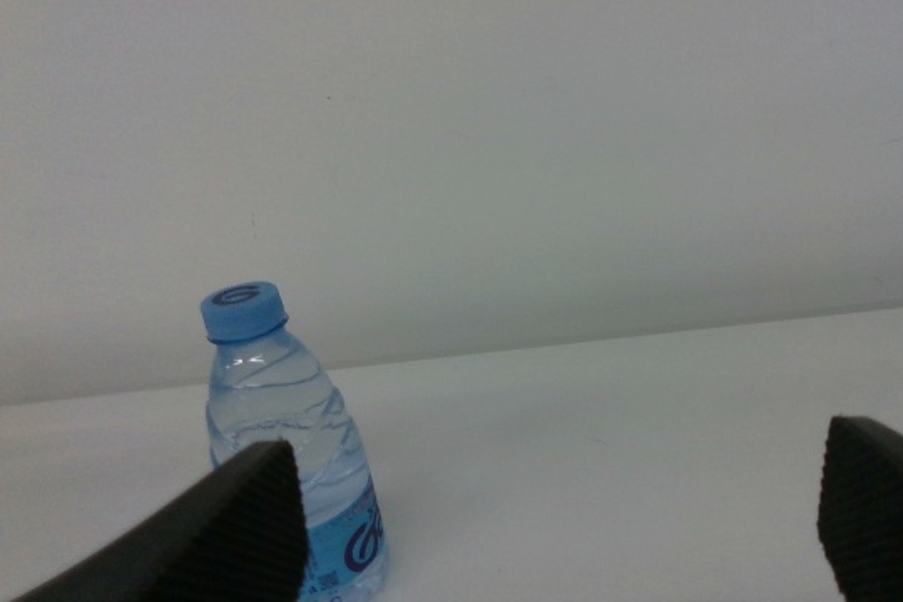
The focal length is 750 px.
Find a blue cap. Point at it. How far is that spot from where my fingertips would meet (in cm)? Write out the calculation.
Where the fingertips would meet: pixel (569, 508), depth: about 11.9 cm
Blue cap: pixel (243, 311), depth: about 32.5 cm
Ahead = object depth - fingertip depth = 32.5 - 11.9 = 20.6 cm
Right of the fingertips: about -12.7 cm
Down from the fingertips: about -2.9 cm
Straight-line distance = sqrt(ahead^2 + right^2 + down^2) = sqrt(20.6^2 + (-12.7)^2 + (-2.9)^2) = 24.4 cm
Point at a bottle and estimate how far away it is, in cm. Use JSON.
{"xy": [273, 393], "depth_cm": 32.5}
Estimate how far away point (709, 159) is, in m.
0.619
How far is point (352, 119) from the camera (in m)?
0.592
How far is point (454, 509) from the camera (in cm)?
43.2
